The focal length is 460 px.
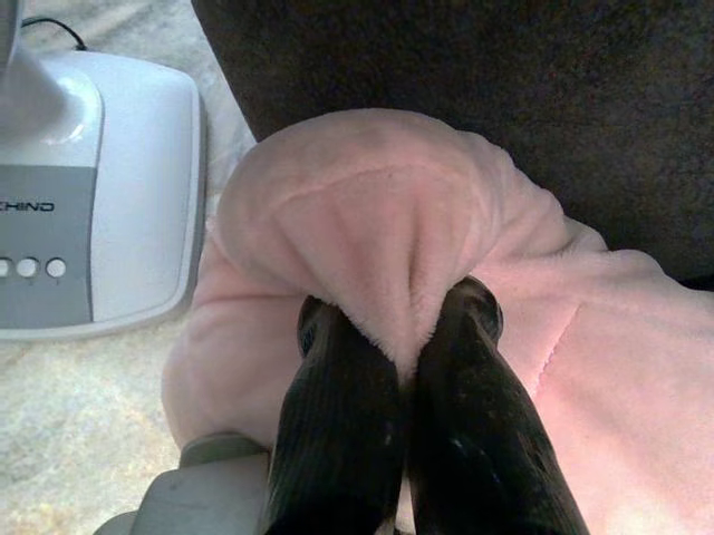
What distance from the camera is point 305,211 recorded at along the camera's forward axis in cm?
7.0

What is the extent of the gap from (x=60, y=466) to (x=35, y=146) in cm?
22.5

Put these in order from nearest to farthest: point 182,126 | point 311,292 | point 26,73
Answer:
point 311,292 → point 26,73 → point 182,126

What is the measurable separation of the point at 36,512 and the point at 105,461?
0.166ft

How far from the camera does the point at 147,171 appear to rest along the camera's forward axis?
339 mm

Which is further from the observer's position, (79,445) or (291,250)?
(79,445)

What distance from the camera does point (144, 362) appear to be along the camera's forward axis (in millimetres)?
338

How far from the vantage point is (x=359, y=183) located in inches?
2.74

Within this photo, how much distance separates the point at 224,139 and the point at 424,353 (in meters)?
0.371

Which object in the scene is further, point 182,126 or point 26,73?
point 182,126

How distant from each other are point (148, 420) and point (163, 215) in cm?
15.2

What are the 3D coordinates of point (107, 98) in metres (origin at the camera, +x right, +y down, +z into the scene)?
(-0.196, -0.127, 0.350)

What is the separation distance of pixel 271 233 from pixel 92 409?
0.333 m

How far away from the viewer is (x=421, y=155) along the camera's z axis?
0.072 m

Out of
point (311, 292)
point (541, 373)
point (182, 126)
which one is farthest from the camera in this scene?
point (182, 126)

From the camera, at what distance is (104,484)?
320mm

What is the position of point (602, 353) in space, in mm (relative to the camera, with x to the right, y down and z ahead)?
(58, 22, 108)

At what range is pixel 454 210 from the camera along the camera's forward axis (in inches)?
2.79

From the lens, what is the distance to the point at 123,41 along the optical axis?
1.370 feet

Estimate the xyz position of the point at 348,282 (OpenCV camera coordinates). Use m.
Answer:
(-0.002, 0.003, 0.064)

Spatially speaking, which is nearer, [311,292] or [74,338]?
[311,292]

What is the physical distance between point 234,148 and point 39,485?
289 millimetres

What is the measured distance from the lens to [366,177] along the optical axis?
7.0cm
